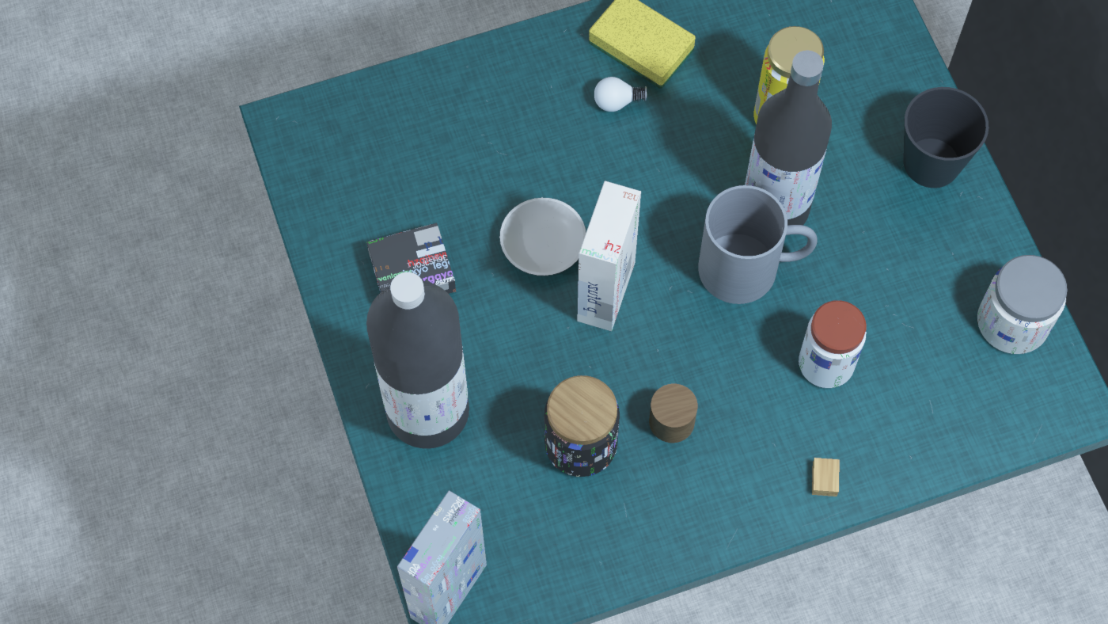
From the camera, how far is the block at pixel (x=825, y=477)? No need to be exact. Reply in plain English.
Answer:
I'd say 2.0 metres.
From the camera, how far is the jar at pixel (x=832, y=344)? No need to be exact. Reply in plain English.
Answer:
I'd say 2.0 metres.
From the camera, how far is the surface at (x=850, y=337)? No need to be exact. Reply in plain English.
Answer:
I'd say 2.0 metres.
